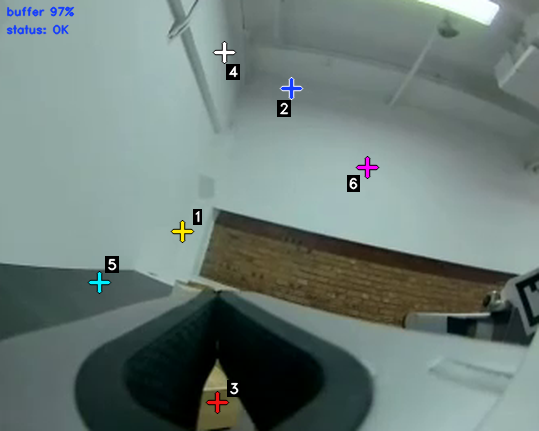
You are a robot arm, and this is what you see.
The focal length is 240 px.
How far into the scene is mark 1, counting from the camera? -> It's roughly 197 centimetres from the lens.
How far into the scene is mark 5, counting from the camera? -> 78 centimetres or so.
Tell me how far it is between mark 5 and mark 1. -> About 120 centimetres.
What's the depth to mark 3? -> It's 31 centimetres away.
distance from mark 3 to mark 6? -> Around 234 centimetres, point to point.
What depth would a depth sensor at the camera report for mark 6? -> About 231 centimetres from the camera.
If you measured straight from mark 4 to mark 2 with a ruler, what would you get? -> Just about 101 centimetres.
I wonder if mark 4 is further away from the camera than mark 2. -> no
